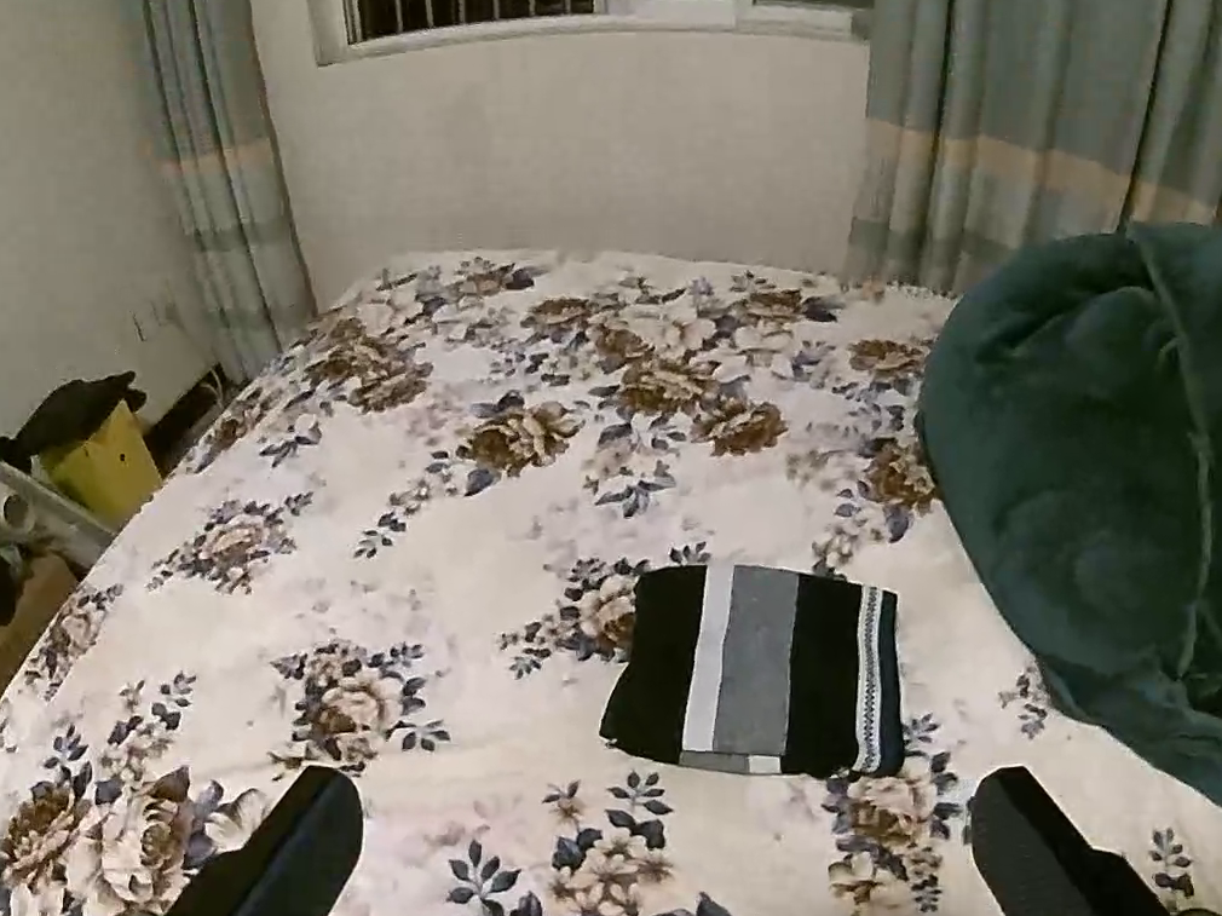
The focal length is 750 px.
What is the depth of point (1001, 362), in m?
0.857
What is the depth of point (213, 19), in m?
1.191
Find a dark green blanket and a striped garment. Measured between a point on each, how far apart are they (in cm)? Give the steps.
Dark green blanket: at (1171, 433), depth: about 75.4 cm
Striped garment: at (754, 668), depth: about 76.9 cm
Difference in the image plane: about 58.9 cm
Depth difference = 76.9 - 75.4 = 1.5 cm
Distance = sqrt(difference in the image plane^2 + depth difference^2) = sqrt(58.9^2 + 1.5^2) = 58.9 cm
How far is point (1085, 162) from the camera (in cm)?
120.3
